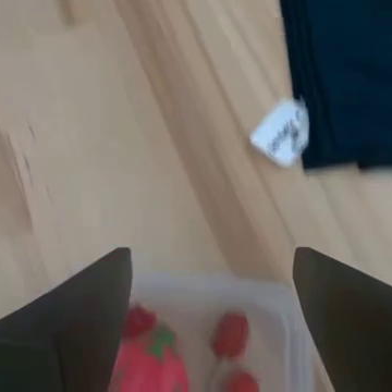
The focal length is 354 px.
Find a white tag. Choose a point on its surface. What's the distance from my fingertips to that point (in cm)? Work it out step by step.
Where the fingertips would meet: at (218, 258), depth: about 10.9 cm
White tag: at (280, 133), depth: about 26.1 cm
Forward = object depth - fingertip depth = 26.1 - 10.9 = 15.2 cm
Right of the fingertips: about 6.0 cm
Down from the fingertips: about -6.7 cm
Distance = sqrt(forward^2 + right^2 + down^2) = sqrt(15.2^2 + 6.0^2 + (-6.7)^2) = 17.7 cm
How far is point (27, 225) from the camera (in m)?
0.235
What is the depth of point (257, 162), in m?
0.257
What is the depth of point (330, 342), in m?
0.085
